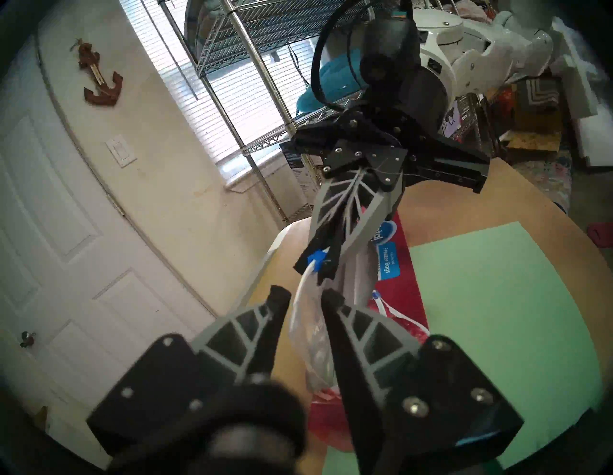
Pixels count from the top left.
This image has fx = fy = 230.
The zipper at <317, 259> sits 5.2 inches from the camera.
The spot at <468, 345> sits 6.9 inches from the camera.
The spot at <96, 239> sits 32.0 inches from the camera.
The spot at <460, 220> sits 12.1 inches from the camera.
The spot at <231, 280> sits 44.2 inches from the camera.
